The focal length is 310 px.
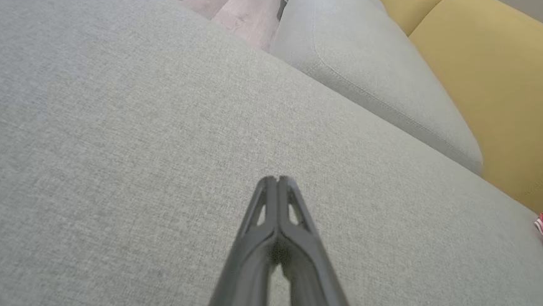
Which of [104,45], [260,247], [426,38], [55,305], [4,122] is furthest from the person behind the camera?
[426,38]

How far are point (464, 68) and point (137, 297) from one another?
1253mm

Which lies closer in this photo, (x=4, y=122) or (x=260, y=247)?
(x=260, y=247)

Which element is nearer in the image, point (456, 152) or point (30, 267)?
point (30, 267)

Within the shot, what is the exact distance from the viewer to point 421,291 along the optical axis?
0.23 metres

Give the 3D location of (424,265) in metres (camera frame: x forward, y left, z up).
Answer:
(0.250, -0.130, -0.095)

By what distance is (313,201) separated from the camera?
9.30 inches

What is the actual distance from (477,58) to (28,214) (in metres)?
1.27

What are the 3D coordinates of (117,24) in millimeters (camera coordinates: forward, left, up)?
(279, 141, 118)

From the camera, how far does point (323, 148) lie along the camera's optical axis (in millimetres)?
295

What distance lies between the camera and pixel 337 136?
32.8 cm

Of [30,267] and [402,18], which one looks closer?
[30,267]

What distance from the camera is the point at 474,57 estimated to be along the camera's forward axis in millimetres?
1051

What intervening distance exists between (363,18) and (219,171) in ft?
3.24

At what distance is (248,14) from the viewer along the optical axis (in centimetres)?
158.7

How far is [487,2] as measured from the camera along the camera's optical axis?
1188 millimetres

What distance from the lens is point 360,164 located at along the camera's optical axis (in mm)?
307

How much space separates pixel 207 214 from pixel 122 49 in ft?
0.54

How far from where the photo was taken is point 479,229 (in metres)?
0.34

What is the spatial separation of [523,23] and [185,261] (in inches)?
51.07

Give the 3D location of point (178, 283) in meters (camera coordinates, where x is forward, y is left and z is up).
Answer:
(0.154, 0.048, -0.067)

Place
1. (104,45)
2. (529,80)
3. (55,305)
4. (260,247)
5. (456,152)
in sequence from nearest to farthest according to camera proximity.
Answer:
(260,247) → (55,305) → (104,45) → (456,152) → (529,80)

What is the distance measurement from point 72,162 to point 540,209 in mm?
936
